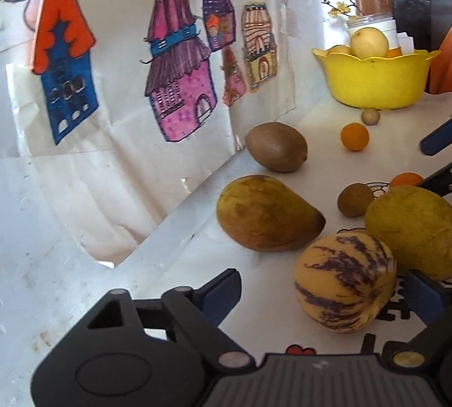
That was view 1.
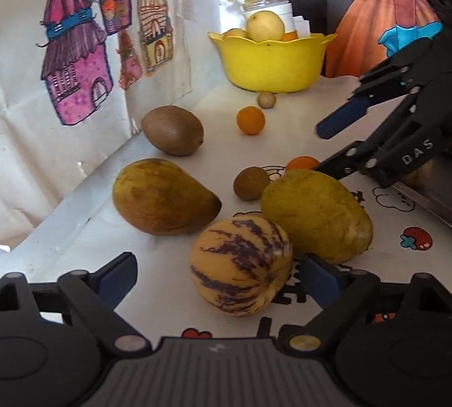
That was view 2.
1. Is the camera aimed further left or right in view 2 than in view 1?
Right.
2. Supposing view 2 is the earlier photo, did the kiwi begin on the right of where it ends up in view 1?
No.
